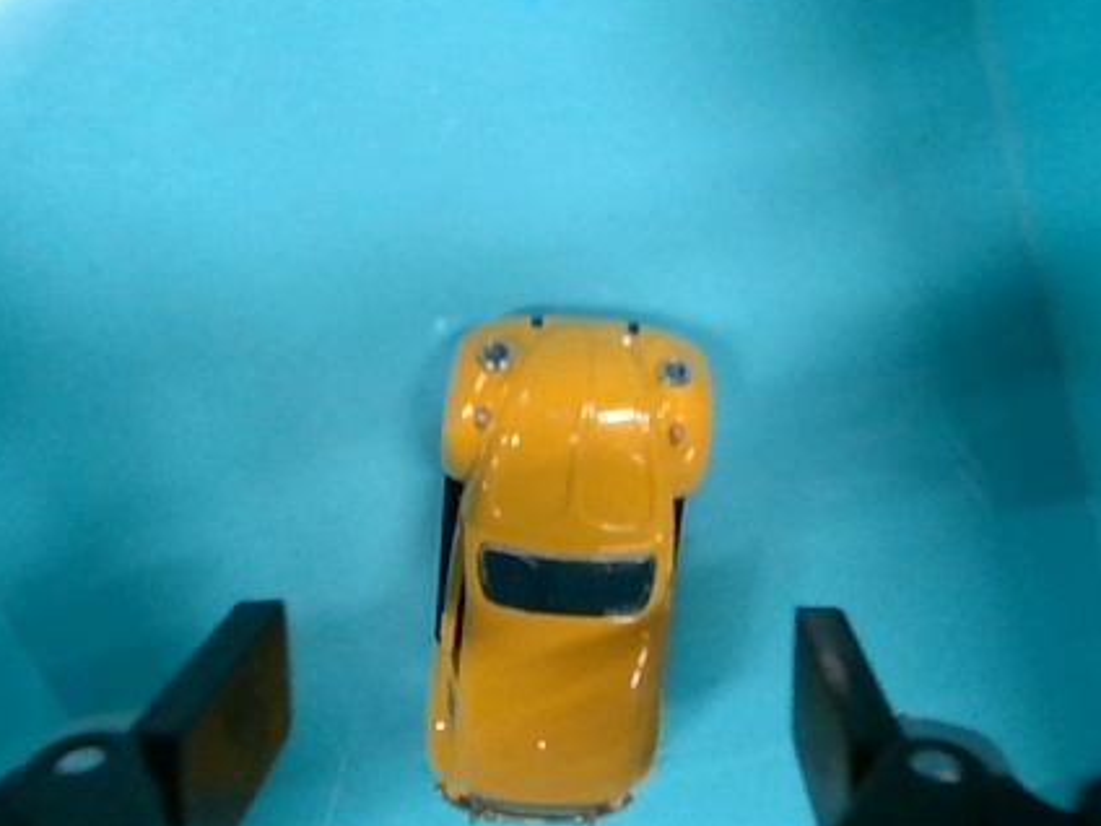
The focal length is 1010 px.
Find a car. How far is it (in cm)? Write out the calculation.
Position in the image: (575, 427)
Opposite edges: (556, 818), (582, 318)
Span in the image = sqrt((582 - 556)**2 + (818 - 318)**2) = 501 px
Real span ~ 9.1 cm
Distance = focal length * real span / span in the image = 1010 * 9.1 / 501 = 18.3 cm
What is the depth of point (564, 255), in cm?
19.5
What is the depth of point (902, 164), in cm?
19.3
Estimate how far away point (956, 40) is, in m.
0.187
